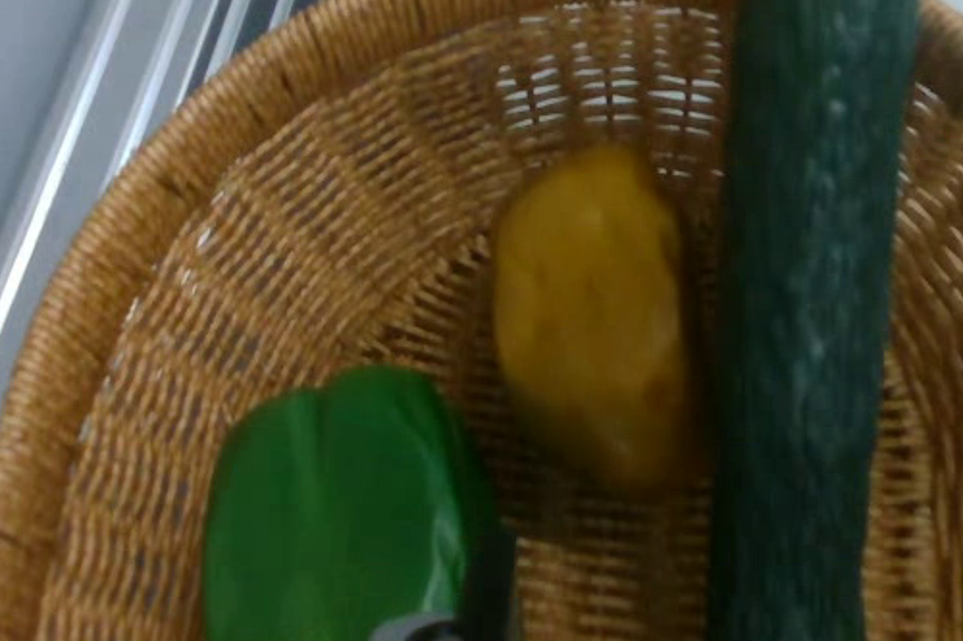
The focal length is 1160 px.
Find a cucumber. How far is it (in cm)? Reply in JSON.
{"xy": [815, 274], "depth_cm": 23.8}
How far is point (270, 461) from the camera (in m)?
0.268
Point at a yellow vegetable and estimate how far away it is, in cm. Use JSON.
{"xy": [592, 314], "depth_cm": 27.9}
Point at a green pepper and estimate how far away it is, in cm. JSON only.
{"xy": [336, 522], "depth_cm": 25.8}
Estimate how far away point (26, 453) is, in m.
0.275
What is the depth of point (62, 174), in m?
0.452
